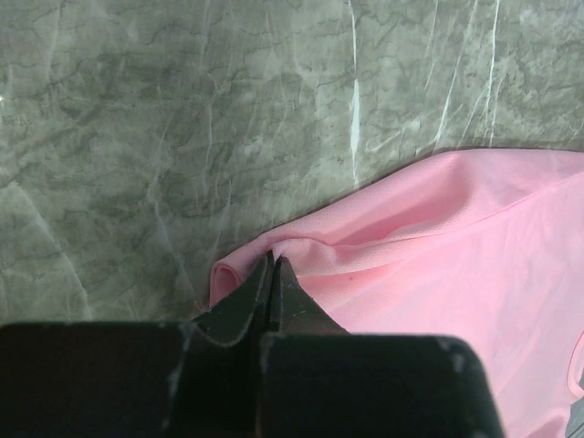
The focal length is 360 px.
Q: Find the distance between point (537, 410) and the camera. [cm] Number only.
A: 42.9
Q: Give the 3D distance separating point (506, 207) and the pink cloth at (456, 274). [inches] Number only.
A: 2.1
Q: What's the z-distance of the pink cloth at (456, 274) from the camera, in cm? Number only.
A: 23.7
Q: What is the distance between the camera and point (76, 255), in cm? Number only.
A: 11.8
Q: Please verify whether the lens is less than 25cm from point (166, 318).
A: Yes
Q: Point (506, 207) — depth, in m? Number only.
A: 0.232
